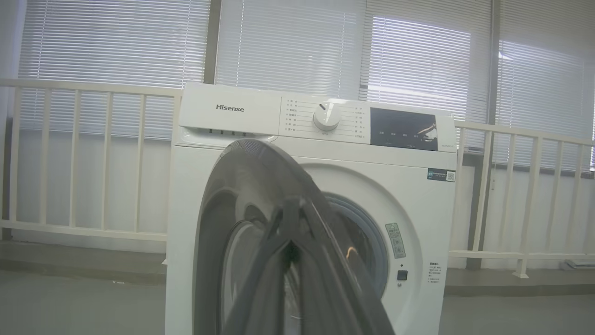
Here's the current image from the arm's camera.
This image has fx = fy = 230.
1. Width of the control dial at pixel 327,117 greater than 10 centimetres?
No
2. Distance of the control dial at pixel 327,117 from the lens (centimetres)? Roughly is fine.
Somewhere near 45 centimetres.
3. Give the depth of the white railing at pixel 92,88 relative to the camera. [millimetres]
Roughly 1105 millimetres.
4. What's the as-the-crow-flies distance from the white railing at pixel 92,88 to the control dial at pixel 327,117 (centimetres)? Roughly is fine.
Looks like 129 centimetres.
